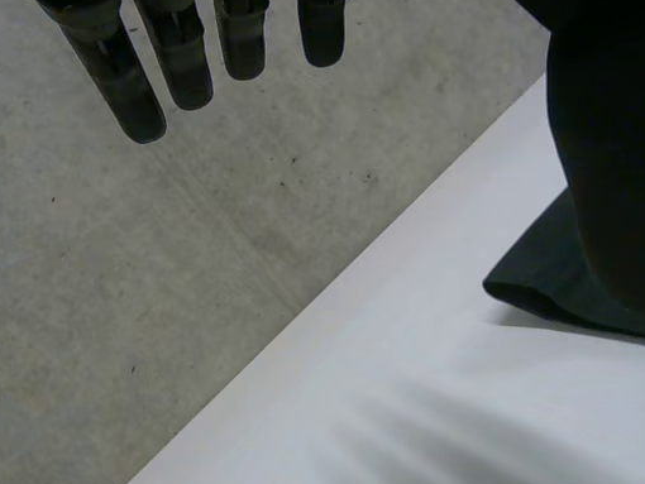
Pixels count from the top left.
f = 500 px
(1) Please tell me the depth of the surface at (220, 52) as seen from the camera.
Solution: 0.680 m.
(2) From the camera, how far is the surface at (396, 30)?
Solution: 0.780 m.
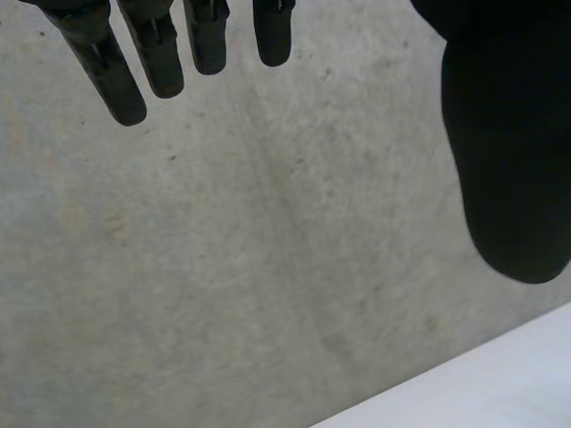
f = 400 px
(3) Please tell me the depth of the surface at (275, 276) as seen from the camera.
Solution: 0.673 m.
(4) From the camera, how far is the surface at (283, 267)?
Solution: 0.678 m.
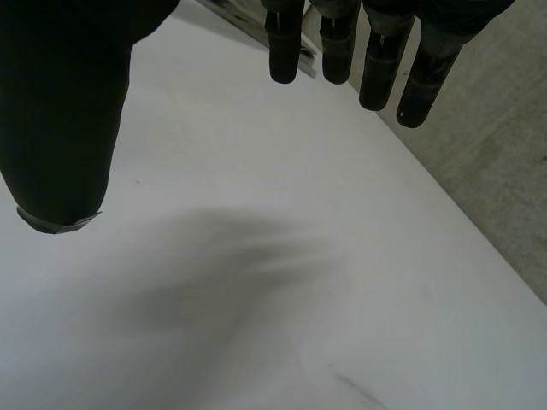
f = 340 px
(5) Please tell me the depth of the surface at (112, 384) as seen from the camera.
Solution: 0.156 m.
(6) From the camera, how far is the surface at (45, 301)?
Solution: 0.165 m.
